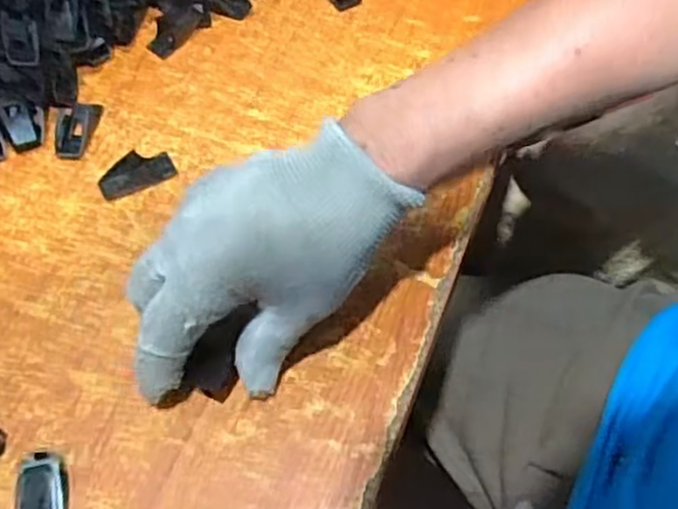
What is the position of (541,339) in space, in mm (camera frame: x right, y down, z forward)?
(143, 60, 481)

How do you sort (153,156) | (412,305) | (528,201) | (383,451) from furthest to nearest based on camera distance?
(528,201)
(153,156)
(412,305)
(383,451)

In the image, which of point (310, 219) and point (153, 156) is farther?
point (153, 156)

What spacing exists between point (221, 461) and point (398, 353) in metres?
0.10

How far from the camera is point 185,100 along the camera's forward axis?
439 millimetres

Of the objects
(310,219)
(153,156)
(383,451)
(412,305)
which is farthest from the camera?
(153,156)

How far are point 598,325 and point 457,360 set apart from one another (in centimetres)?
10.6

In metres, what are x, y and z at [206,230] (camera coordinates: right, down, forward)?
(-0.052, -0.010, 0.282)

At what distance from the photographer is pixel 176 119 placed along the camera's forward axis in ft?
1.41

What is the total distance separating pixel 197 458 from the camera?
0.33m

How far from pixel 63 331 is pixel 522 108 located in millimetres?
251

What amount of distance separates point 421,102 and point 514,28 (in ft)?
0.21

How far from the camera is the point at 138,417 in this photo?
0.34 metres

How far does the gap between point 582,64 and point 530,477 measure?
0.26 meters

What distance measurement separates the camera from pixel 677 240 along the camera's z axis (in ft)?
1.65

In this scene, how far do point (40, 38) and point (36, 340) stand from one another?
187mm

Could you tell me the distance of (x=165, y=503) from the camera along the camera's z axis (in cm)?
31.9

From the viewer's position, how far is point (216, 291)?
0.950ft

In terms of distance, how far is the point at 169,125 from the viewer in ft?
1.40

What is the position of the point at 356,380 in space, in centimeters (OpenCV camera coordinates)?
(0.9, 6.1, 34.0)

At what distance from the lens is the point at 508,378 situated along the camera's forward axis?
1.572 ft

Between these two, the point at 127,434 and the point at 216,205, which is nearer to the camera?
the point at 216,205

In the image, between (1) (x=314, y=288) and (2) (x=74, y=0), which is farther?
(2) (x=74, y=0)
